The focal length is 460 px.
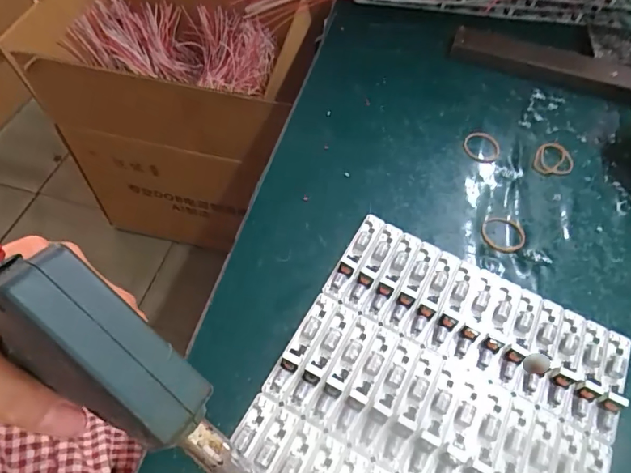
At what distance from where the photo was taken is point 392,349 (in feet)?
0.954

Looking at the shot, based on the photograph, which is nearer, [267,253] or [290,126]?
[267,253]

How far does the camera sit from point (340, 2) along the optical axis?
49.0cm

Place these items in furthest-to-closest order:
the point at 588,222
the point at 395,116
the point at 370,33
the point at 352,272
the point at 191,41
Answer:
the point at 191,41, the point at 370,33, the point at 395,116, the point at 588,222, the point at 352,272

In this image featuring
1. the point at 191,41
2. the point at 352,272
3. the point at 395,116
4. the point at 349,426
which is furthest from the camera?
the point at 191,41

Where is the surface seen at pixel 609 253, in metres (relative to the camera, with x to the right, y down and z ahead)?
(0.216, 0.012, 0.337)

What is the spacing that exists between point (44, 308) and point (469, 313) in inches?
9.62

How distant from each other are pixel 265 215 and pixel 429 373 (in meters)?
0.158

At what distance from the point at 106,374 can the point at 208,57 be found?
99.2 centimetres

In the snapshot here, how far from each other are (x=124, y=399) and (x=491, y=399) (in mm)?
214

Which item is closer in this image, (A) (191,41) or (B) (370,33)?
(B) (370,33)

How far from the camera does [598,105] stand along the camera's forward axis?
0.416 metres

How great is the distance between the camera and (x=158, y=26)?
1.100m

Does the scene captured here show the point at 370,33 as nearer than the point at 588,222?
No

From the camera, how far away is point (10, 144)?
1299 millimetres

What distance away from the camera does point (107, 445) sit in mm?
369

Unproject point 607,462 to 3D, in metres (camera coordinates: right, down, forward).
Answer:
(0.165, 0.128, 0.260)

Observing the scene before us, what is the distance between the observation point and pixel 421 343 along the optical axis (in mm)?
293

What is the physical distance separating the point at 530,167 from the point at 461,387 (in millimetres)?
197

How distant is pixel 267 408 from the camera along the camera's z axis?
268 millimetres

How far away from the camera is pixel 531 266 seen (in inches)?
12.92

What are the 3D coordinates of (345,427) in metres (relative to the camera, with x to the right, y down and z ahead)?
(0.017, 0.110, 0.264)

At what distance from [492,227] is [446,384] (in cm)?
12.8
